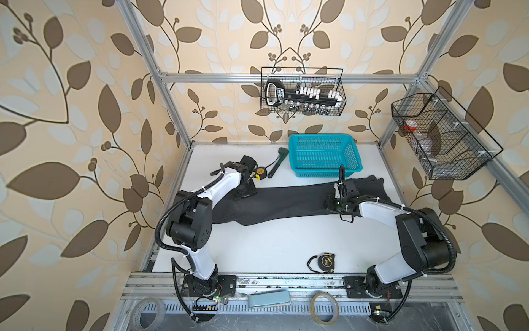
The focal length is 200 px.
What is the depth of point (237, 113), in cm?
110.1
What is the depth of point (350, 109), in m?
1.07
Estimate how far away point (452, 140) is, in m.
0.73
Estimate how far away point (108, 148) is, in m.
0.68
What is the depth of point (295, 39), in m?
0.82
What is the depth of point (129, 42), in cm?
78.2
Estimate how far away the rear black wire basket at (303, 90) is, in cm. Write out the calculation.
Endpoints: (303, 67), (303, 114)
Actual size: about 21.4 cm
Apparent size = 114 - 67 = 47 px
Distance = focal length * actual size / apparent size = 200 * 21.4 / 47 = 91.1 cm
